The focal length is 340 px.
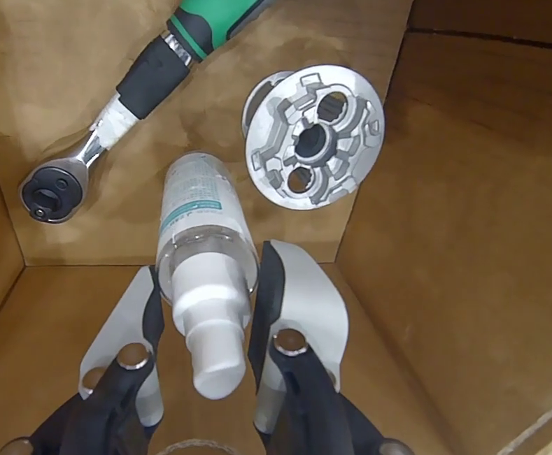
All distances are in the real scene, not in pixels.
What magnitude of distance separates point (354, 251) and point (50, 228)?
19.3cm

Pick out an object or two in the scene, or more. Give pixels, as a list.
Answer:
- small clear spray bottle (199, 214)

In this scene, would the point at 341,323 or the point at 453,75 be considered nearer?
the point at 341,323

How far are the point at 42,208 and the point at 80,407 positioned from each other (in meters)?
0.134

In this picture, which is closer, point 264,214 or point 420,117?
point 420,117

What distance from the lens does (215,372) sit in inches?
3.47

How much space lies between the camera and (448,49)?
158 mm

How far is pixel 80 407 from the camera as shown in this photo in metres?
0.067

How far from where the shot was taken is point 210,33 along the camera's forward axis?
0.145 m

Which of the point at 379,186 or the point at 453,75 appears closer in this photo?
the point at 453,75

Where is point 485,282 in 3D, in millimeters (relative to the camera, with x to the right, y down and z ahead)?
(80, 22, 137)

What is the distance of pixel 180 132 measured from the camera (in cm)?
18.2

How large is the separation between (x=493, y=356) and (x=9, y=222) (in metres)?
0.251

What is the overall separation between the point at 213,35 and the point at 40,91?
0.091 meters

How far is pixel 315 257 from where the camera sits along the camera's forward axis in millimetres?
247

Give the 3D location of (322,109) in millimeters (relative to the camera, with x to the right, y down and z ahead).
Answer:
(18, -47, 144)

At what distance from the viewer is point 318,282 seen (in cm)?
10.3

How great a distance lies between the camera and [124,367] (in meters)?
0.077
